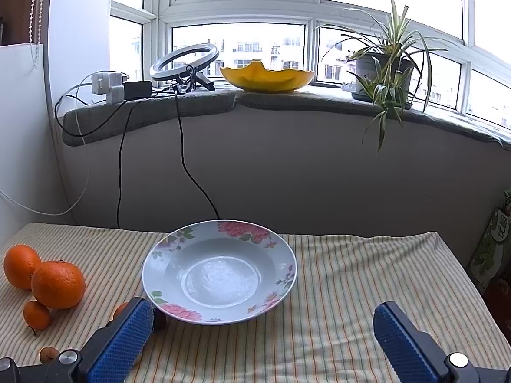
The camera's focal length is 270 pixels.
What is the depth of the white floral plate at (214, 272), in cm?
30.3
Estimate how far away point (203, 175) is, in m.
0.53
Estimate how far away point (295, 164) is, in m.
0.52
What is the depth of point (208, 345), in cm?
24.0
